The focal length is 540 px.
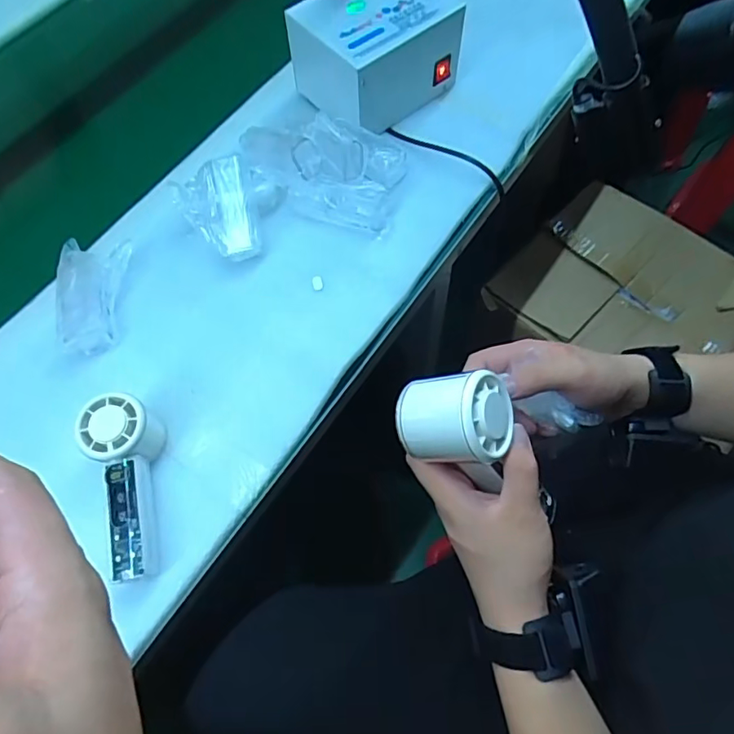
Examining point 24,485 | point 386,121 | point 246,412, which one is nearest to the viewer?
point 24,485

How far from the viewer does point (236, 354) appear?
0.520 m

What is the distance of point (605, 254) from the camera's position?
3.344ft

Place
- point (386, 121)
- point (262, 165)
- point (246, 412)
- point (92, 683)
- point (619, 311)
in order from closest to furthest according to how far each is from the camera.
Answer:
1. point (92, 683)
2. point (246, 412)
3. point (262, 165)
4. point (386, 121)
5. point (619, 311)

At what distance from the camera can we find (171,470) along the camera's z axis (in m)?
0.478

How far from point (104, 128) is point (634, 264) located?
1.162m

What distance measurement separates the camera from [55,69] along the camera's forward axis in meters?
1.126

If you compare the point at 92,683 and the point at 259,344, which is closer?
the point at 92,683

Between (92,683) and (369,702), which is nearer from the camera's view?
(92,683)

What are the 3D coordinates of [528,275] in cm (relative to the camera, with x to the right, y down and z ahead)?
(29.5, -16.8, 98.2)

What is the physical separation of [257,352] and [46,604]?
0.381m

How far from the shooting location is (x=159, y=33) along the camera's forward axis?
86.2 centimetres

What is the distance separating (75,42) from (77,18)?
8.0 cm

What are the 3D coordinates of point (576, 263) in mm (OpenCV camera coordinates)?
(391, -195, 1008)

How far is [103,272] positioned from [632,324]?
85.5cm

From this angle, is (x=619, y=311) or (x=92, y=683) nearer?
(x=92, y=683)

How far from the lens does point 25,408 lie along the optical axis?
0.546 m

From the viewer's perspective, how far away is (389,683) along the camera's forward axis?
60.7 cm

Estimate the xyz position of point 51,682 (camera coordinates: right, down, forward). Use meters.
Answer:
(-0.077, 0.077, 0.132)

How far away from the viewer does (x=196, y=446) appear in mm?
492

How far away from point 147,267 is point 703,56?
3.446 ft

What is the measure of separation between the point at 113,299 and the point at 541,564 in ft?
1.503

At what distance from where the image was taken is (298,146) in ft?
1.767
